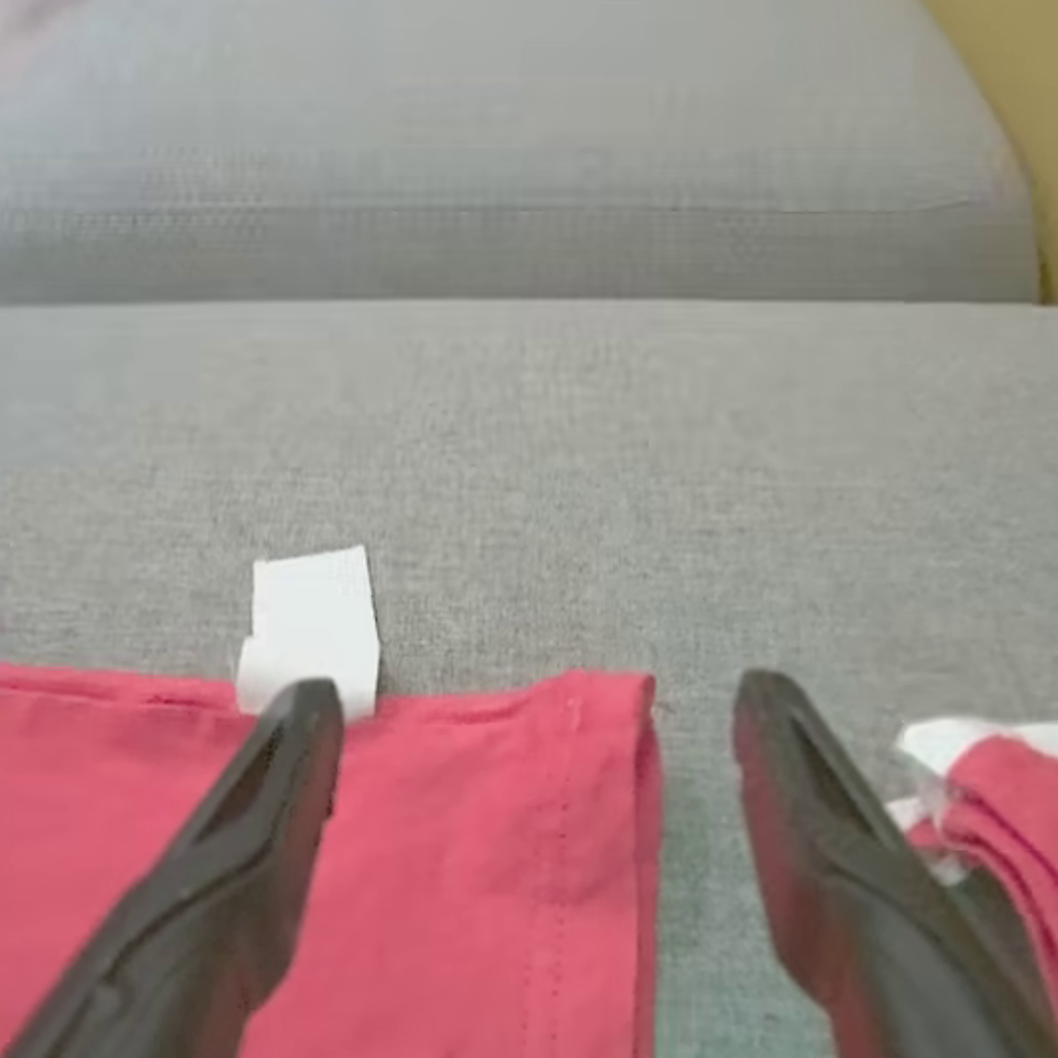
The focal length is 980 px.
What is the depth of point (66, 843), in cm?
17.0
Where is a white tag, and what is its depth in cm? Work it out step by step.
Location: (312, 619)
Opposite edges: (249, 626), (379, 634)
Span in the image = √((379 − 249)² + (634 − 626)²) = 130 px
Physical span ≈ 2.7 cm
Distance = focal length × physical span / span in the image = 980 × 2.7 / 130 = 20.4 cm
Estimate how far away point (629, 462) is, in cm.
25.3
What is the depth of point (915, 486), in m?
0.248
